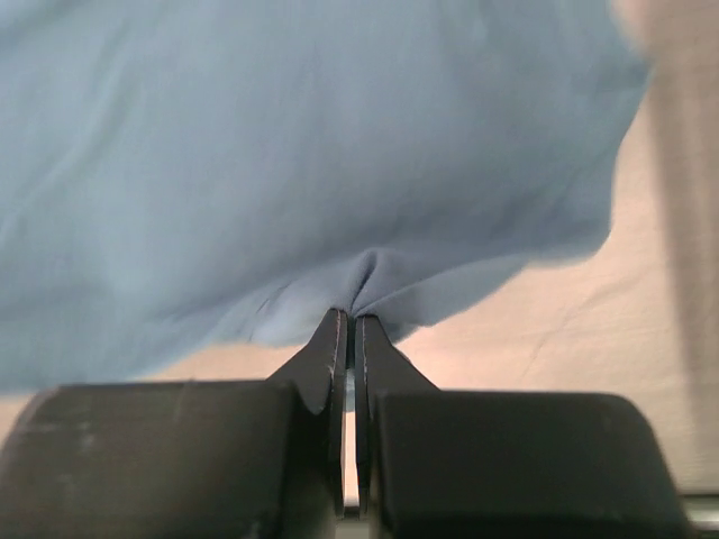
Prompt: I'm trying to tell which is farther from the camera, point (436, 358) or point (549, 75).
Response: Point (436, 358) lies farther out.

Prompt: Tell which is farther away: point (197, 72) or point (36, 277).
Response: Point (36, 277), I'd say.

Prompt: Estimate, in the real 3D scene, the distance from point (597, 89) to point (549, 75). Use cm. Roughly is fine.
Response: The distance is about 3 centimeters.

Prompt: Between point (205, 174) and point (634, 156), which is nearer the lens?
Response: It looks like point (634, 156) is nearer.

